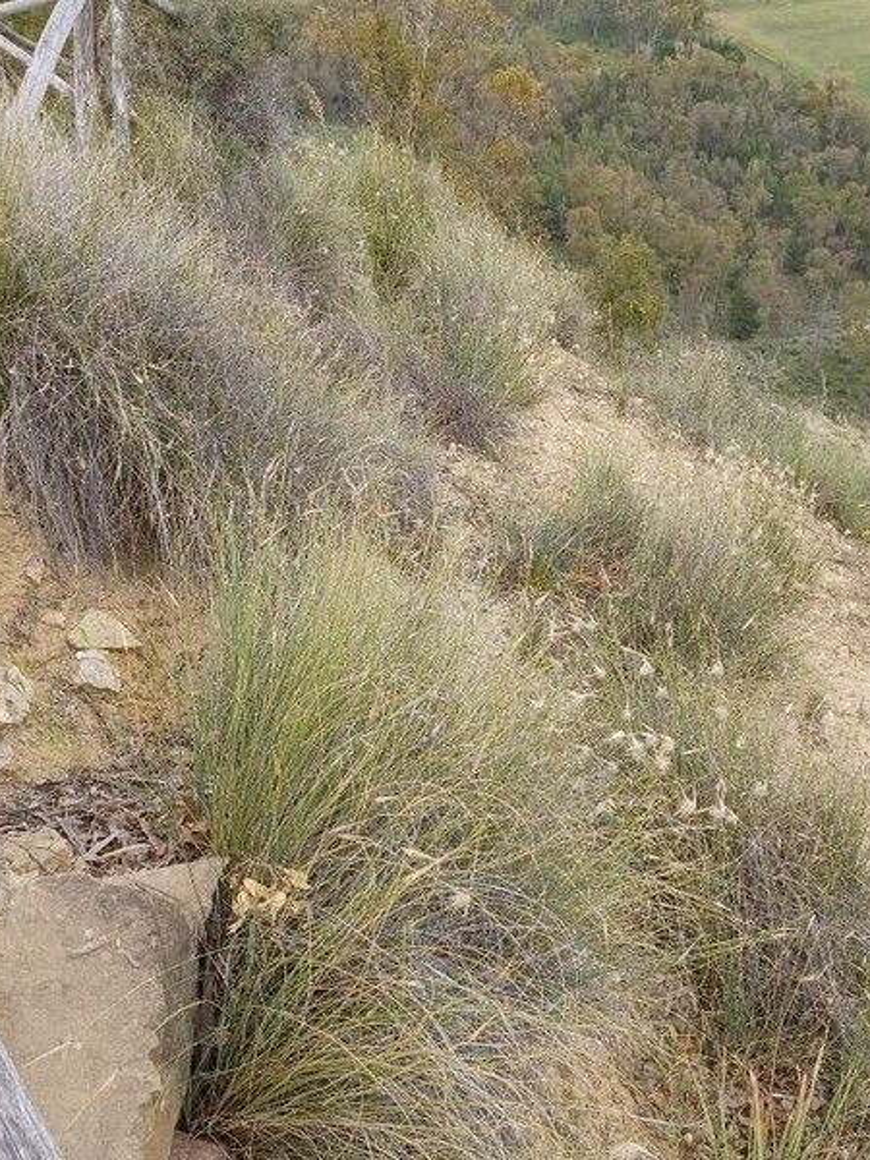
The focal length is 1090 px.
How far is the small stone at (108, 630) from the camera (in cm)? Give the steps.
Edges: (67, 638), (139, 640)
Actual size ≈ 16.7 cm
Apparent size = √((139 - 67)² + (640 - 638)²) = 72 px
Depth = focal length × actual size / apparent size = 1090 × 16.7 / 72 = 252.8 cm
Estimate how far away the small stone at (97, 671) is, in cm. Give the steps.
Edges: (73, 676), (121, 676)
Actual size ≈ 10.6 cm
Apparent size = 121 - 73 = 48 px
Depth = focal length × actual size / apparent size = 1090 × 10.6 / 48 = 240.7 cm
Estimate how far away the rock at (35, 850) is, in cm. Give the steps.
Edges: (4, 850), (73, 850)
Actual size ≈ 11.9 cm
Apparent size = 73 - 4 = 69 px
Depth = focal length × actual size / apparent size = 1090 × 11.9 / 69 = 188.0 cm
